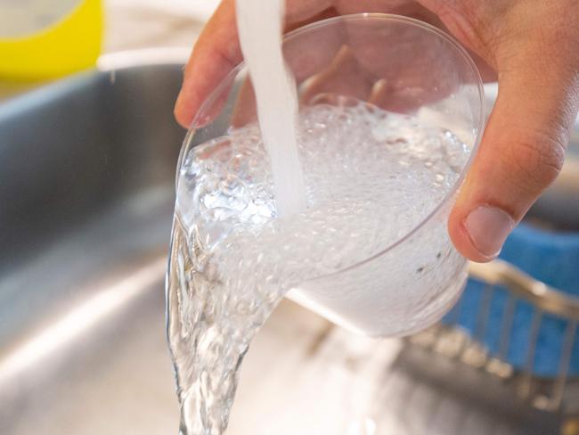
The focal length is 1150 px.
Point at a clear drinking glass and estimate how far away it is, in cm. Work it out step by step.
Pixel: (387, 86)
Opposite edges: (353, 16), (406, 332)
Span in pixels = √((406 − 353)² + (332 − 16)²) = 320 px
Actual span ≈ 8.6 cm
Distance from the camera = focal length × actual span ÷ span in pixels = 1150 × 8.6 ÷ 320 = 30.9 cm
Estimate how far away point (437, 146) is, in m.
0.310
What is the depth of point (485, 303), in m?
0.399
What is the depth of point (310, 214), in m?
0.292
